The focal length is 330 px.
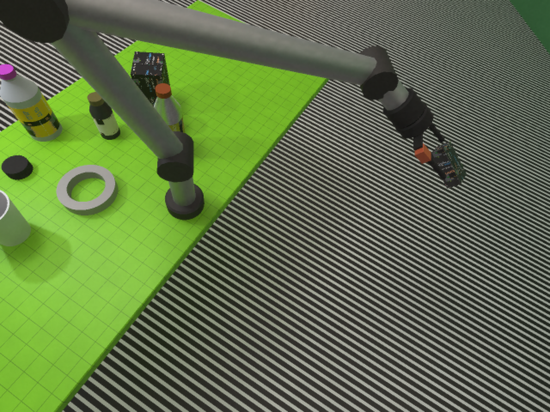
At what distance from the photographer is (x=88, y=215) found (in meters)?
0.70

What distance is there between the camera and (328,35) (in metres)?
2.36

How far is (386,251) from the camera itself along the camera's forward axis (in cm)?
157.0

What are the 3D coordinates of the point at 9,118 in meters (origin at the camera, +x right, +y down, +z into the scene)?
(-1.336, -0.440, 1.656)

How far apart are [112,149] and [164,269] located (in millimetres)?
335

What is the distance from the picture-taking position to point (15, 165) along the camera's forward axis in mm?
706

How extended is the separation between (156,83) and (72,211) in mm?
340

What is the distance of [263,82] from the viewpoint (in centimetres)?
96.8

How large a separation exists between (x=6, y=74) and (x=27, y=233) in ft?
1.02

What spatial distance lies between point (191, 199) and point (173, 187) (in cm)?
6.0

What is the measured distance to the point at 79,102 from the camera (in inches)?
33.15

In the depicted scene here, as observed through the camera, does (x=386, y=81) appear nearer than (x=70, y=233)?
Yes

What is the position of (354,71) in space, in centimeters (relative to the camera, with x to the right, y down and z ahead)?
(13.0, -22.0, 53.7)

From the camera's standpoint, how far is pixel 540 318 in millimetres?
1503

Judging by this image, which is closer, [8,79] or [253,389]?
[8,79]

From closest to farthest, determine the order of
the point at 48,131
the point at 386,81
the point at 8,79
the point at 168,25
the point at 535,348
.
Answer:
1. the point at 168,25
2. the point at 386,81
3. the point at 8,79
4. the point at 48,131
5. the point at 535,348

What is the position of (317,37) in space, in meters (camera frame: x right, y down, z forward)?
(0.302, -1.200, 2.333)

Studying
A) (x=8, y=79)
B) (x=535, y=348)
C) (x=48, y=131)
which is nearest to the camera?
(x=8, y=79)

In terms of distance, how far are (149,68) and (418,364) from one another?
4.662 feet

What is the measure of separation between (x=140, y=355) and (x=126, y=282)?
740 mm

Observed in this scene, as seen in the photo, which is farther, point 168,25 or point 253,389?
point 253,389

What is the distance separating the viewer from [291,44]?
1.536 feet

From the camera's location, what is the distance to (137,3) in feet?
1.19
